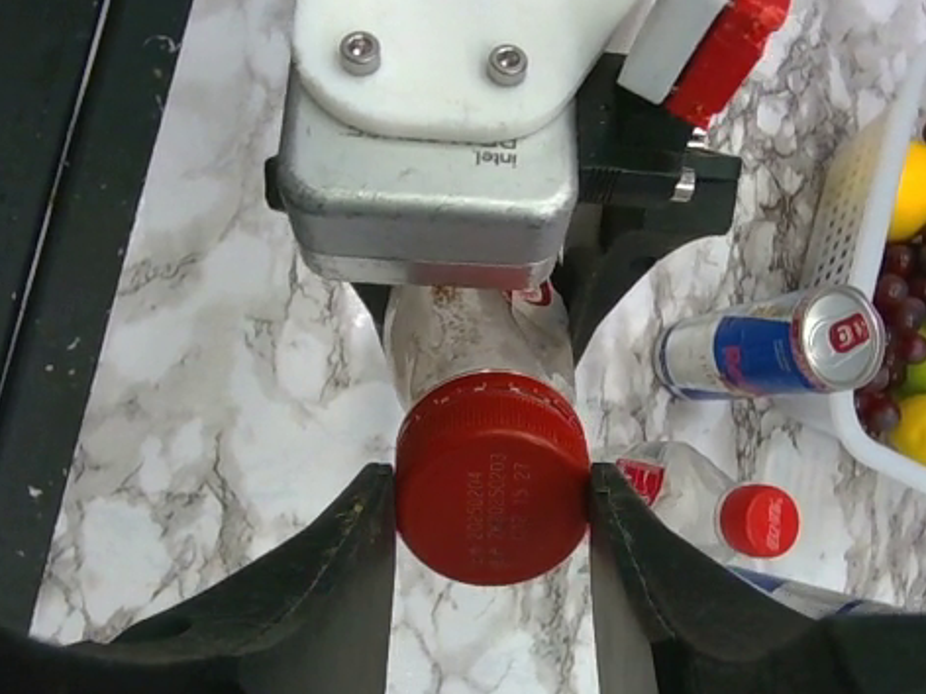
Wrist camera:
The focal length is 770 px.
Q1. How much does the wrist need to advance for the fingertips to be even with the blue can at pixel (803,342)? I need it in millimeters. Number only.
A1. 164

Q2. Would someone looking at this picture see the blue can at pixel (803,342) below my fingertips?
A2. no

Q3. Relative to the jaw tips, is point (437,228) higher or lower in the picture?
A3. higher

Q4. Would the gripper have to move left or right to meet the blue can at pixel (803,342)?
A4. right

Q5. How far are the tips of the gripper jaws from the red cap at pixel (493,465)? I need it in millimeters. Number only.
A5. 11

